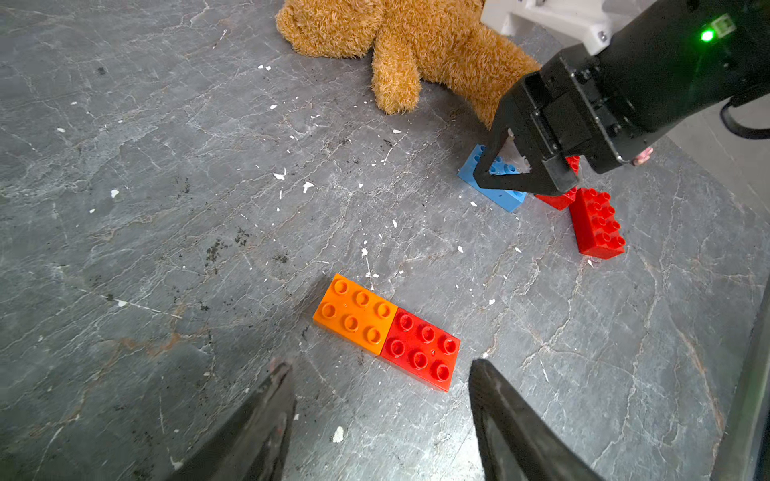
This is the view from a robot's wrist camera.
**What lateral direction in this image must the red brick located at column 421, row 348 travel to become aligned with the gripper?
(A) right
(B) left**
B

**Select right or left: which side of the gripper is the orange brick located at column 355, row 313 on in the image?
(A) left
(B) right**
A

